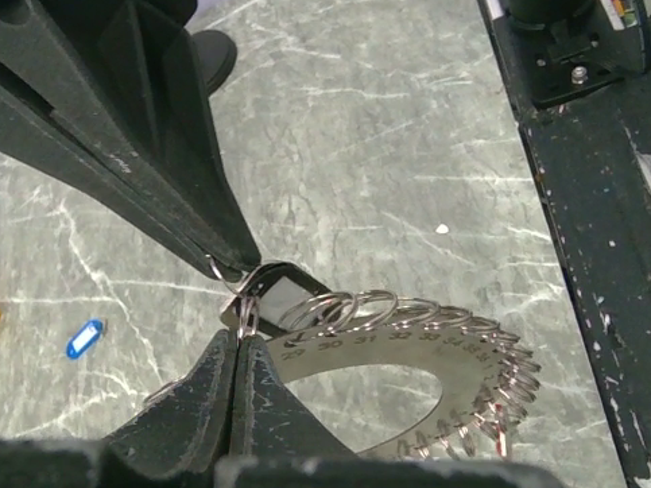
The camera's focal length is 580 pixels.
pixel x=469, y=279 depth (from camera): 44 centimetres
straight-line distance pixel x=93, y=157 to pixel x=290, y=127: 47 centimetres
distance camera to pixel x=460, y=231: 46 centimetres
